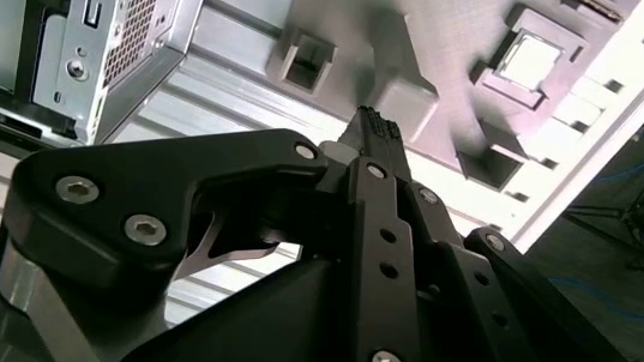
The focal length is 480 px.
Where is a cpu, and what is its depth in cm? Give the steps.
Pixel: (531, 62)
Edge pixels: (515, 83), (541, 38)
Size in the image = sqrt((541 - 515)**2 + (83 - 38)**2) = 52 px
Physical size ~ 3.5 cm
Depth = focal length * physical size / size in the image = 480 * 3.5 / 52 = 32.3 cm
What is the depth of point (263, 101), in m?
0.388
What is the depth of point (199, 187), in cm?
9.0
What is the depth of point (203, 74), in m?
0.377
